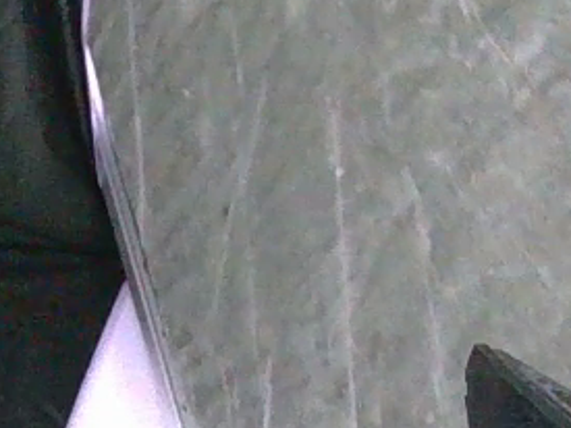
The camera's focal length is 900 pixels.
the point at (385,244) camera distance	11.2 in
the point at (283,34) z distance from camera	12.8 in
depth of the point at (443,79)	10.6 in
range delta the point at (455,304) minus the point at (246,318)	-3.1 in
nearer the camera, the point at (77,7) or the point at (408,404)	the point at (408,404)
